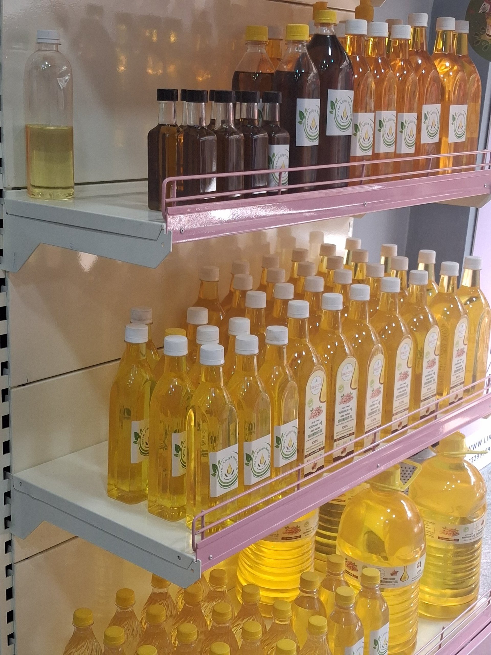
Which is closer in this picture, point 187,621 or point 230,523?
point 230,523

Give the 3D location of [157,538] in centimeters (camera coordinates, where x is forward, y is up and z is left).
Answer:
(113, -32, 13)

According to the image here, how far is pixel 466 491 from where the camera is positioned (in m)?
1.95

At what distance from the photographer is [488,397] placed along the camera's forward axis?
1.85 meters

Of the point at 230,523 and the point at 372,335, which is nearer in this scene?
the point at 230,523

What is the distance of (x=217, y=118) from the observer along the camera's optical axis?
3.92 feet

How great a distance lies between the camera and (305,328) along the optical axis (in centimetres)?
134

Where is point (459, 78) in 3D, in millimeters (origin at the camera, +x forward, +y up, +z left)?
(1623, 534, -459)

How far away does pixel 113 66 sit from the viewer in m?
1.32

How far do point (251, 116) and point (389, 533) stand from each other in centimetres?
100

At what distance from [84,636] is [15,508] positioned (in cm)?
25

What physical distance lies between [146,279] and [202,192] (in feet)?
1.30

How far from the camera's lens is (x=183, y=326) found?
1546 millimetres

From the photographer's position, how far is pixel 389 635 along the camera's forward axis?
171cm

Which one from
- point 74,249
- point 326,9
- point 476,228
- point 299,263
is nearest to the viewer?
point 74,249

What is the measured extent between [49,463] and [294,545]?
60 cm

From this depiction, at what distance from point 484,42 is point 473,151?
445mm

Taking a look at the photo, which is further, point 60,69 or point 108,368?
point 108,368

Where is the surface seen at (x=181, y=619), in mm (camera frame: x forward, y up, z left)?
(1402, -541, 119)

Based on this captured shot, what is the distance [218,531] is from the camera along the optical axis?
1113 millimetres

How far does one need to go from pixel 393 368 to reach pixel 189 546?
0.63 m

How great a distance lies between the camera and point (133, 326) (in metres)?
1.23

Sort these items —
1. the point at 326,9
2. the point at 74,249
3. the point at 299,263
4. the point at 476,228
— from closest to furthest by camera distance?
the point at 74,249 → the point at 326,9 → the point at 299,263 → the point at 476,228
